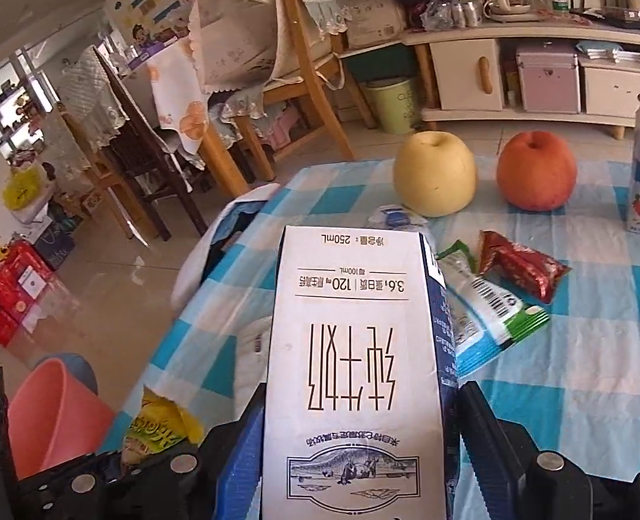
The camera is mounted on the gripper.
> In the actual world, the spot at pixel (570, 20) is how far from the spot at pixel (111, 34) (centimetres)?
302.7
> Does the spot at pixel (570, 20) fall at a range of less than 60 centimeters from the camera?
Nope
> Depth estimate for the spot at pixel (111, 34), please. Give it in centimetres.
218.9
